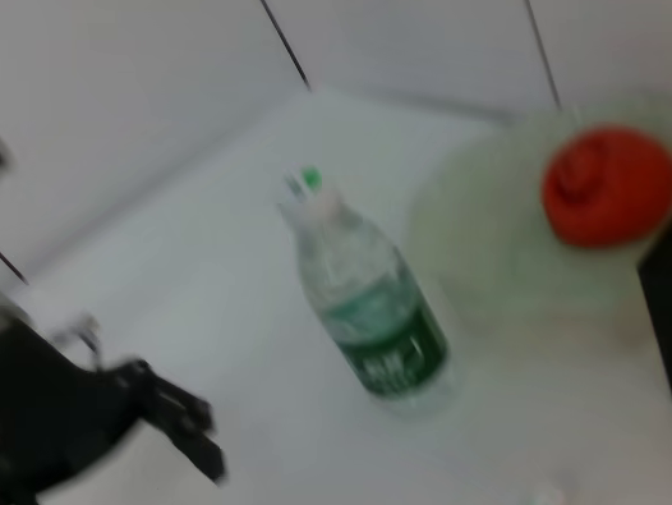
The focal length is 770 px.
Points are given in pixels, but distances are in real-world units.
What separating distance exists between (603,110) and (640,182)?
0.308ft

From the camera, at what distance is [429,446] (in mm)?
449

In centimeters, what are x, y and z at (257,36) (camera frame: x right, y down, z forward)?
(-9.1, -25.2, 91.8)

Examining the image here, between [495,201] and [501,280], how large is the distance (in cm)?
6.6

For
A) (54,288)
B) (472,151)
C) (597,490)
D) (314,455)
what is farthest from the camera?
(54,288)

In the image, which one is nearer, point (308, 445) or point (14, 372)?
point (14, 372)

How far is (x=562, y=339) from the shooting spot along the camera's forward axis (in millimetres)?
468

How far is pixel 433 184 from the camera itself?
56.6 centimetres

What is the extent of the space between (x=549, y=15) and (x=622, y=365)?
27.9 cm

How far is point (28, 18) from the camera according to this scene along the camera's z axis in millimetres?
801

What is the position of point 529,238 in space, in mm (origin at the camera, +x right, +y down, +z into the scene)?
(137, -10, 544)

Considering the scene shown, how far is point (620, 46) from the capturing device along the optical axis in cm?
54.3

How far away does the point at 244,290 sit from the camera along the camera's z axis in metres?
0.652

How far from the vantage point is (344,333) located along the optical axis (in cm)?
42.8

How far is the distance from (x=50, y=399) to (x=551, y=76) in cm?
44.3

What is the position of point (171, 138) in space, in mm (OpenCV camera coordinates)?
(-189, -131, 911)

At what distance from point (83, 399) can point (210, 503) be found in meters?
0.143

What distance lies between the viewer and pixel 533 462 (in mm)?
413

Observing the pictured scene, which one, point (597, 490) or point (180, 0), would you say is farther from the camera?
point (180, 0)

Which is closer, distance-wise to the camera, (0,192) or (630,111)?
(630,111)

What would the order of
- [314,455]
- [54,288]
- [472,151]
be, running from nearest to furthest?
[314,455] → [472,151] → [54,288]

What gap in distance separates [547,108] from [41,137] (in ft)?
1.732

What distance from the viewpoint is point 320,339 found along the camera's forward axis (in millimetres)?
563
